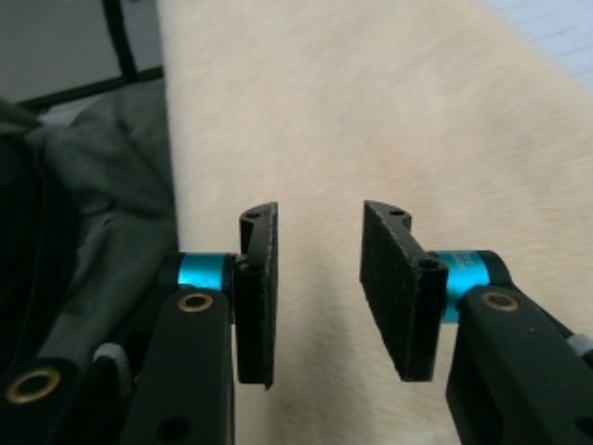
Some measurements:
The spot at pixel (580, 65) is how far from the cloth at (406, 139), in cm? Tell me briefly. Somewhere around 11 cm.
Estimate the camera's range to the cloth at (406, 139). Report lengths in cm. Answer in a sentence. The camera is 21 cm from the cloth at (406, 139).
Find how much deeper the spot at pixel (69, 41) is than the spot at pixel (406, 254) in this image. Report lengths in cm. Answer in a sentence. The spot at pixel (69, 41) is farther by 149 cm.
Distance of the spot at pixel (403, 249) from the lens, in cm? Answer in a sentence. The depth is 8 cm.
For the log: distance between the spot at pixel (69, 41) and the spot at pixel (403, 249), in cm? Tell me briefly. About 191 cm.
